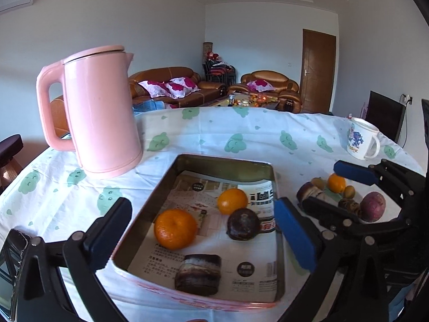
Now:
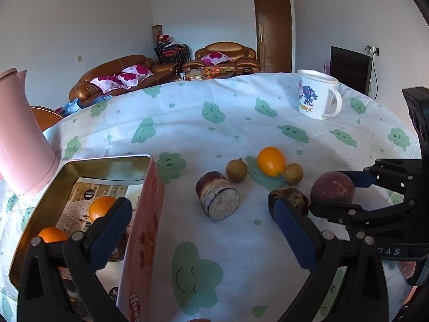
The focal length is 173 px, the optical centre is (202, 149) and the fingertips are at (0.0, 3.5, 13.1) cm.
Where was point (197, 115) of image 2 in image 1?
[277, 140]
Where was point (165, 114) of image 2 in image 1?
[252, 133]
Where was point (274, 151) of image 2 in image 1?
[339, 176]
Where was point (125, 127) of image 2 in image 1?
[218, 136]
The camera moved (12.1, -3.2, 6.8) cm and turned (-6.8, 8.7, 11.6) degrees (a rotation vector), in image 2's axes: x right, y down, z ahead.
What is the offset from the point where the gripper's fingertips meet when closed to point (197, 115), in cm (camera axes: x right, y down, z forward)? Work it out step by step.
Same point in image 1: (277, 140)
Lens distortion: too large to triangulate
Depth ≈ 35.2 cm
Right of the camera ≈ -1.0 cm
Down from the camera ≈ -7.1 cm
From the fingertips = (right, down, depth) - fingertips = (-1.0, -7.1, 35.2) - (0.0, 3.5, 13.1) = (-1.0, -10.6, 22.1) cm
If I closed now, would that point be between the fingertips? no
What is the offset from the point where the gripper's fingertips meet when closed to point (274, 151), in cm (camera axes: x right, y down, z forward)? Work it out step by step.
Same point in image 1: (339, 176)
Lens distortion: too large to triangulate
Depth ≈ 19.7 cm
Right of the camera ≈ 8.8 cm
Down from the camera ≈ 0.3 cm
From the fingertips = (right, down, depth) - fingertips = (8.8, 0.3, 19.7) - (0.0, 3.5, 13.1) = (8.8, -3.2, 6.6) cm
If I closed now, would that point be between the fingertips? no
